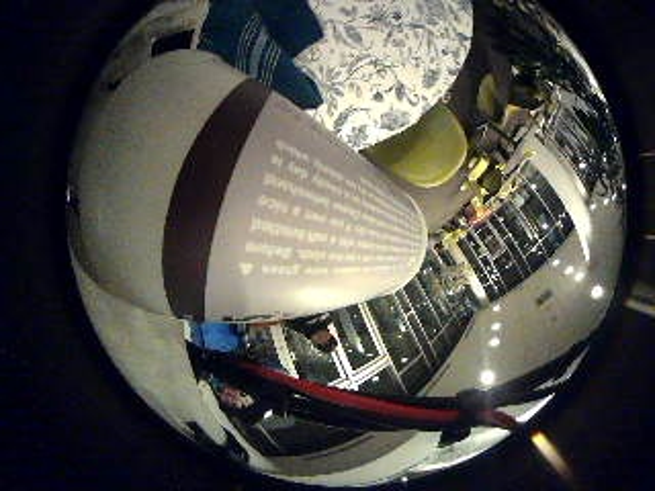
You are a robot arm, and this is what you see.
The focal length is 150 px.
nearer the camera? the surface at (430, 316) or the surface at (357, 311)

surface at (357, 311)

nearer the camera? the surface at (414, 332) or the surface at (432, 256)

surface at (414, 332)

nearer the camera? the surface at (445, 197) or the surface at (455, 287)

surface at (445, 197)

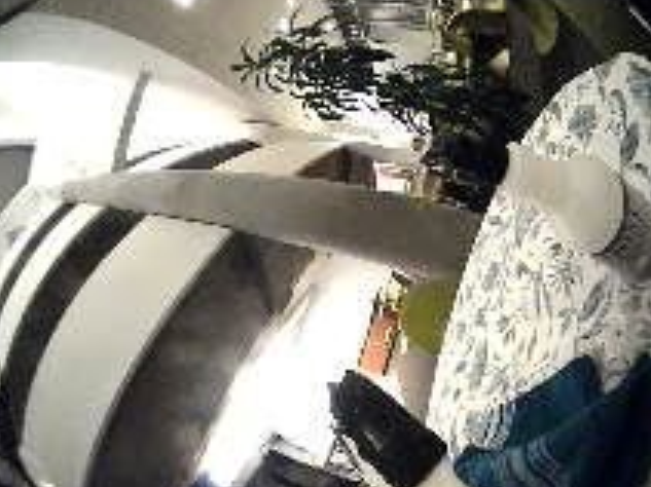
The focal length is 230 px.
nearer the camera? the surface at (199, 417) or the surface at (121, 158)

surface at (199, 417)

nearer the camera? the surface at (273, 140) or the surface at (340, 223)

surface at (340, 223)

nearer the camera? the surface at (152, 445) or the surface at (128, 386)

surface at (128, 386)

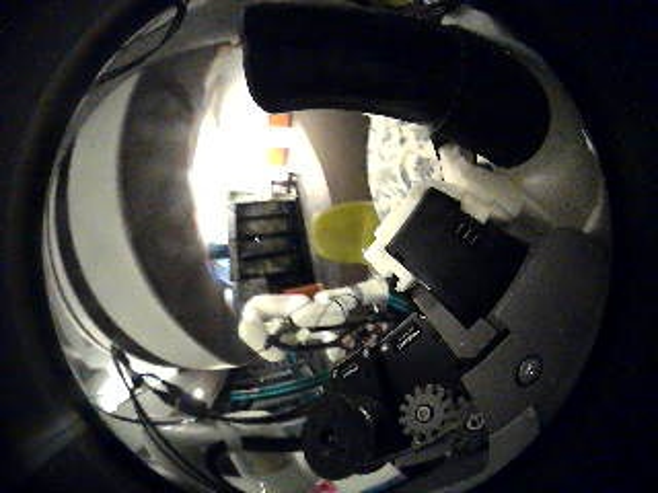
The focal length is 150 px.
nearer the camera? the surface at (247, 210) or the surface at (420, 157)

surface at (420, 157)

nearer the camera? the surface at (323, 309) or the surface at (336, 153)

surface at (323, 309)

